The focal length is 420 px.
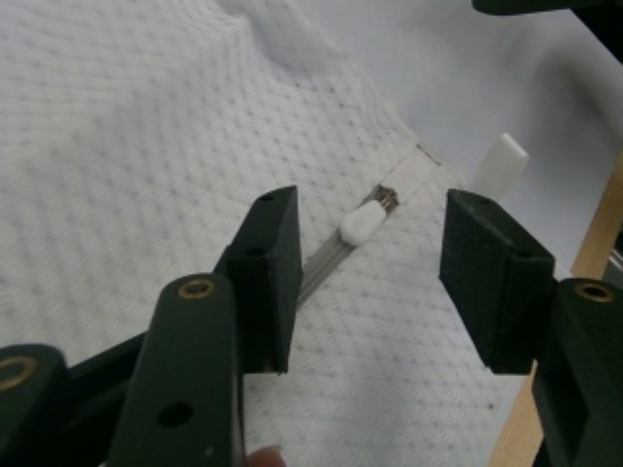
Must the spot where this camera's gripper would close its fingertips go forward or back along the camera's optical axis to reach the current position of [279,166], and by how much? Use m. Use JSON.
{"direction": "forward", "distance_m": 0.042}

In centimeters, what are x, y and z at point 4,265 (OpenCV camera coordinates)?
(-7.7, 0.8, 11.2)

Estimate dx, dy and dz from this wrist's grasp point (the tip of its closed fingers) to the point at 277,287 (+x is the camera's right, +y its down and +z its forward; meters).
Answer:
(-0.019, 0.014, -0.029)

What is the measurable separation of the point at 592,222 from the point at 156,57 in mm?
215

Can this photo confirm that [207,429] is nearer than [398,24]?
Yes

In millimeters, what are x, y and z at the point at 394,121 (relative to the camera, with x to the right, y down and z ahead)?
(34, -46, 171)

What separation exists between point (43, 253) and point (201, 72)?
0.247ft

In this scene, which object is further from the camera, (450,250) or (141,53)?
(141,53)

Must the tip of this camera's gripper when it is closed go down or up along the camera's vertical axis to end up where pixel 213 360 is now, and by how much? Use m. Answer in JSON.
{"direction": "down", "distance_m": 0.021}

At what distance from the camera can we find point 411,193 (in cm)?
16.1

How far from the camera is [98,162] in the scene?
12.7 cm

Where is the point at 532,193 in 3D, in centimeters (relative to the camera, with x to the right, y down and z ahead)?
(10.3, -1.9, 18.9)

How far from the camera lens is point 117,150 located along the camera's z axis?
5.12 inches

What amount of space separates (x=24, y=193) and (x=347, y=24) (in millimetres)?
136

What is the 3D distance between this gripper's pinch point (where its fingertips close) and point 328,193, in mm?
46

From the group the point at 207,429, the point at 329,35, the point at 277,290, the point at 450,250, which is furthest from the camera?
the point at 329,35

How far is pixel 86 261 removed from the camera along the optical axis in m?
0.118

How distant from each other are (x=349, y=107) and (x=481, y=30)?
0.106m

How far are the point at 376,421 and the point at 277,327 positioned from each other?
2.80 inches

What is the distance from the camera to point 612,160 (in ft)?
0.733

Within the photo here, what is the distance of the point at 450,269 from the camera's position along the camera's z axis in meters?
0.104

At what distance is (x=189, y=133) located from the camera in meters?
0.140

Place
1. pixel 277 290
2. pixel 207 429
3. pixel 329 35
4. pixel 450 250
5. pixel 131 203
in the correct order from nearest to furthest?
pixel 207 429
pixel 277 290
pixel 450 250
pixel 131 203
pixel 329 35

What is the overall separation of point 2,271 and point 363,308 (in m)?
0.099

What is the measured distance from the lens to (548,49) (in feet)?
0.766

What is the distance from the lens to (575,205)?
0.199m

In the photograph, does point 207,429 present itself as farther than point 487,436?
No
